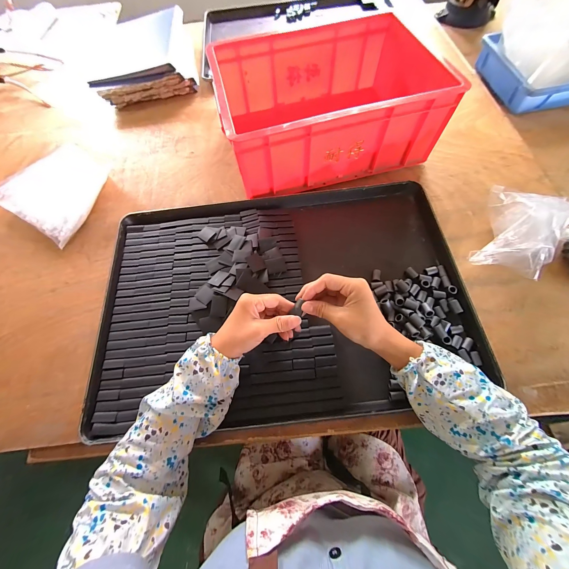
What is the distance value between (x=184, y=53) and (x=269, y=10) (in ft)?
1.030

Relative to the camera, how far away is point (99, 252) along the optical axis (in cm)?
49.3

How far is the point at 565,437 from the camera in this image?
0.846 m

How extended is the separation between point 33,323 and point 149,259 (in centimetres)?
21.9

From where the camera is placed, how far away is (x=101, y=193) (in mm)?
545

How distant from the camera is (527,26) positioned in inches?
22.77

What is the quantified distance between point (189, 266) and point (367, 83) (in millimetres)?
618

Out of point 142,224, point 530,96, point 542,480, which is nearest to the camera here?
point 542,480

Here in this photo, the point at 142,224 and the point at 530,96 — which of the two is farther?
the point at 530,96

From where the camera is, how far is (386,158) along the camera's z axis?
491mm

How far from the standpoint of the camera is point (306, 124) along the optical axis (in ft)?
1.280

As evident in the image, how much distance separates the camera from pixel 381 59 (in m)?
0.567

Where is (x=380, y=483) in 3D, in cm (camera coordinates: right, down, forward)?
(17.4, 36.2, 45.1)

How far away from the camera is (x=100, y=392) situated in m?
0.370

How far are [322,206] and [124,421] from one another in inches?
19.28

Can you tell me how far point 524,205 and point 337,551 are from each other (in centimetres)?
52.1

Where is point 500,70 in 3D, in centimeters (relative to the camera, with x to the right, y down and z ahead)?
(51.9, -51.5, 59.8)

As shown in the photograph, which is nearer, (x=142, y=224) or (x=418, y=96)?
(x=418, y=96)

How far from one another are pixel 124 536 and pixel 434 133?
0.720 m

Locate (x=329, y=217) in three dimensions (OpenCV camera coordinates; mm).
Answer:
(90, -133, 493)

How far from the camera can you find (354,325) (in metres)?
0.306

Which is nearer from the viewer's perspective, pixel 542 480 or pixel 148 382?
pixel 542 480

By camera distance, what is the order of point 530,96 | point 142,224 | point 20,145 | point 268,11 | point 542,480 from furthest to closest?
point 268,11 > point 20,145 > point 530,96 > point 142,224 > point 542,480
